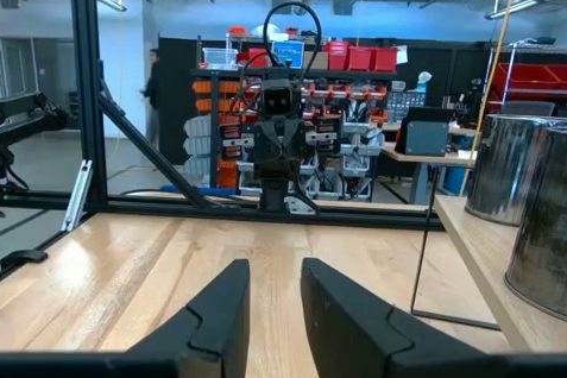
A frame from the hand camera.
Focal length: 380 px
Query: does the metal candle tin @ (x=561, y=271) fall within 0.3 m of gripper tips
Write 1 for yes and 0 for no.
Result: 1
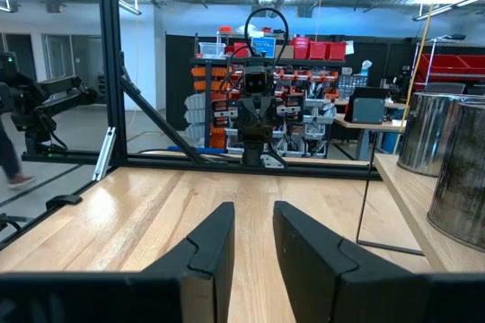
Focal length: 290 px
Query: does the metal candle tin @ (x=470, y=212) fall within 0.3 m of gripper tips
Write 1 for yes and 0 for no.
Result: 1
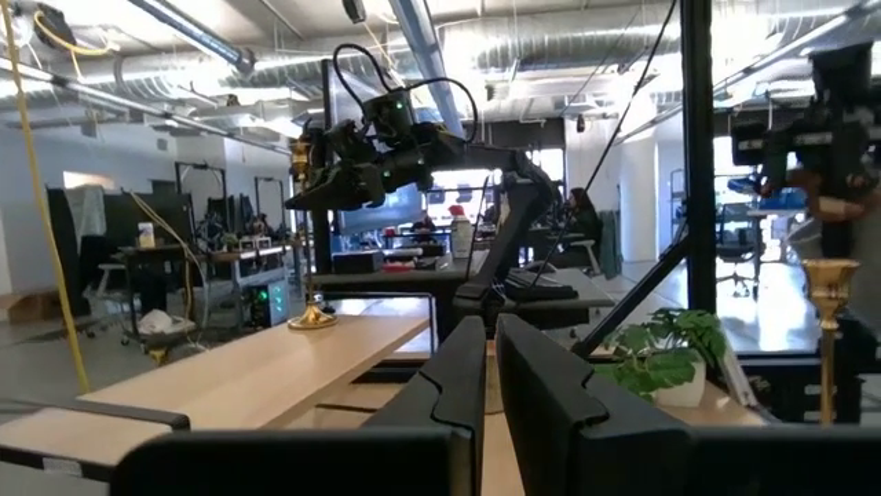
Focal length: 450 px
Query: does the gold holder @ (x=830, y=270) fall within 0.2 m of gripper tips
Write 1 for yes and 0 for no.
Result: 0
